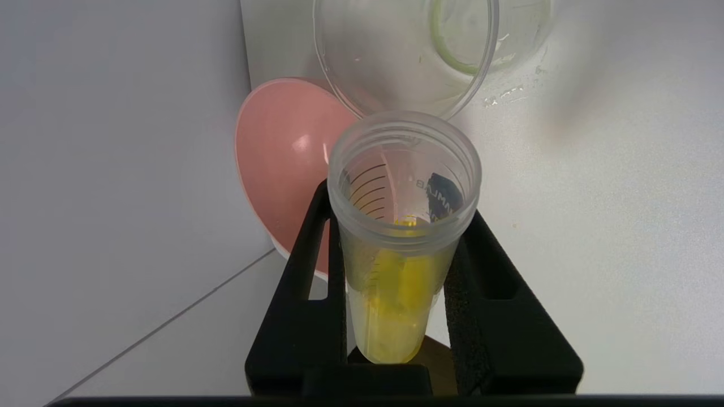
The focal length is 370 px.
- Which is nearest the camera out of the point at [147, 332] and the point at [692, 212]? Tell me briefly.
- It's the point at [692, 212].
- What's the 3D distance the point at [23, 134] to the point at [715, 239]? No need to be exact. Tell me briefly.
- It comes to 41 centimetres.
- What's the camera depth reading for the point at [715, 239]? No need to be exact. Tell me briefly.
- Around 20 centimetres.
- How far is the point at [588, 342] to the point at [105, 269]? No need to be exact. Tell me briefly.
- 38 centimetres or so.
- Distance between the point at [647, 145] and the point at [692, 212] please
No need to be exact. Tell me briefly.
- It's about 4 centimetres.
